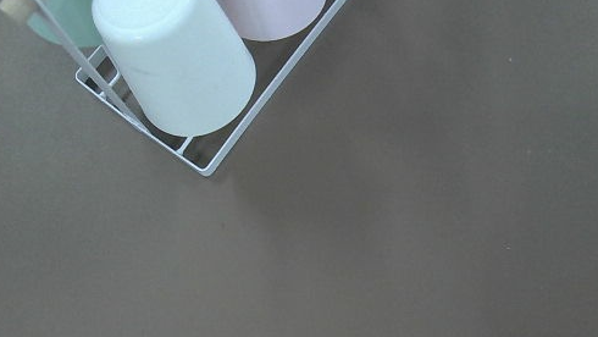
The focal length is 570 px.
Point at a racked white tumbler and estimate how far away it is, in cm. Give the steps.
Pixel: (172, 44)
Opposite edges: (122, 74), (222, 11)
Apparent size = √((222 − 122)² + (74 − 11)²) = 118 px
Physical size ≈ 6.2 cm
Depth = focal length × physical size ÷ apparent size = 570 × 6.2 ÷ 118 = 29.9 cm
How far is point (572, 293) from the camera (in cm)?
39.7
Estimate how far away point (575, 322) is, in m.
0.39
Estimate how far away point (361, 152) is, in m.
0.42
